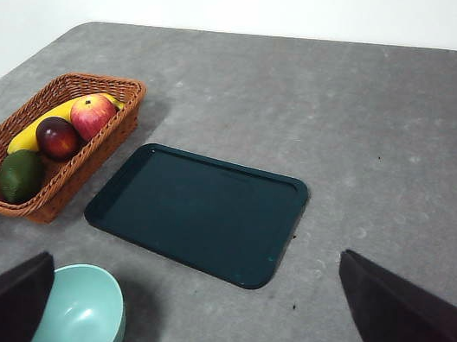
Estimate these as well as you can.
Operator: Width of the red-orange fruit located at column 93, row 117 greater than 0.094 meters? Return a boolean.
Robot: false
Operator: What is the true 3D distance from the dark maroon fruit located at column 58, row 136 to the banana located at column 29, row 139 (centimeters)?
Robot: 5.9 centimeters
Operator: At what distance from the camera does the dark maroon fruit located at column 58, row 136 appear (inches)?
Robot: 22.5 inches
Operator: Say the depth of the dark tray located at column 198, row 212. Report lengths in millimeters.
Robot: 493 millimeters
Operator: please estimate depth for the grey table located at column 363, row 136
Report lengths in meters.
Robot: 0.541 meters
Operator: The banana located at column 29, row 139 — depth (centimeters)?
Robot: 59.8 centimeters
